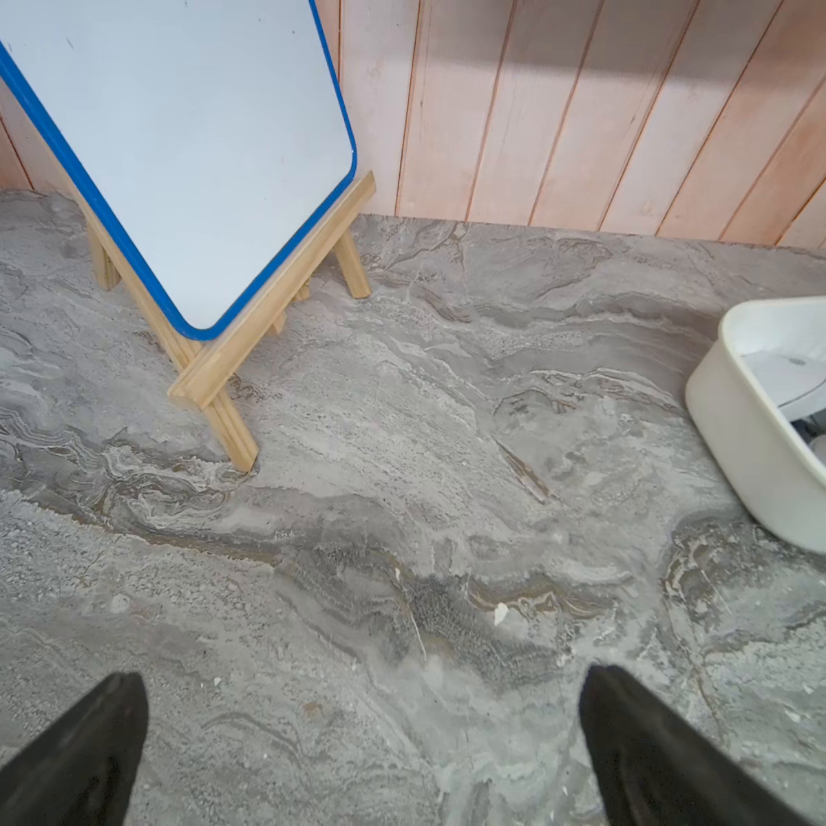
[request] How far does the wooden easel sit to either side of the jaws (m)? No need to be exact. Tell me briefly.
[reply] Roughly 0.08 m to the left.
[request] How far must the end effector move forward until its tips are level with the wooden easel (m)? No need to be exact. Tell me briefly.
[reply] 0.16 m more.
